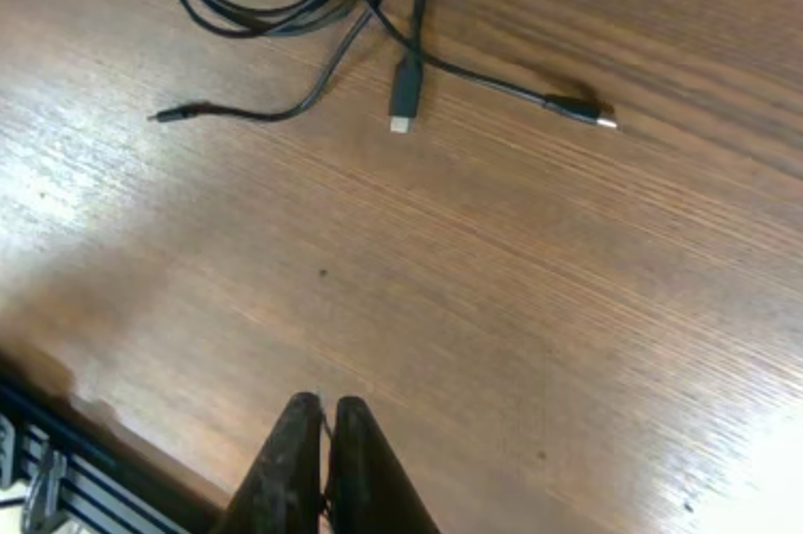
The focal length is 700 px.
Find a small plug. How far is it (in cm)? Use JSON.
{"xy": [409, 80], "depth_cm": 30.9}
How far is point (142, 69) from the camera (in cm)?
38.2
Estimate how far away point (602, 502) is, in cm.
32.1
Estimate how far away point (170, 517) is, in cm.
43.5
